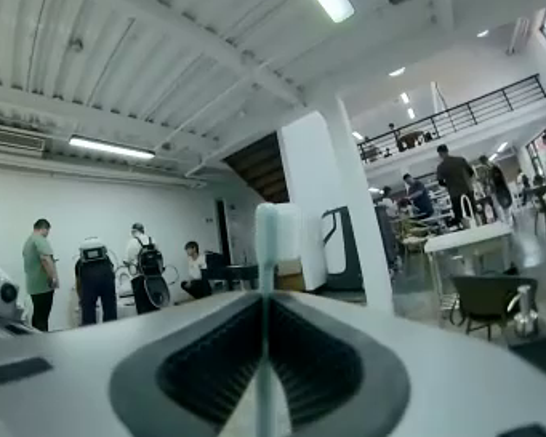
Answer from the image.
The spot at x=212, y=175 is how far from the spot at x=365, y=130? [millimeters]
About 5144mm.

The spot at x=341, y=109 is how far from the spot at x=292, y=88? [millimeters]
About 623mm.

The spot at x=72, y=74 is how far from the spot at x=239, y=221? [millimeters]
About 3930mm.

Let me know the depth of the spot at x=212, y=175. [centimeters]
About 456.7cm.

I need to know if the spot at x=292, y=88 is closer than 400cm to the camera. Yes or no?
Yes.

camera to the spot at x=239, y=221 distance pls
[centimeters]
About 509.3cm.

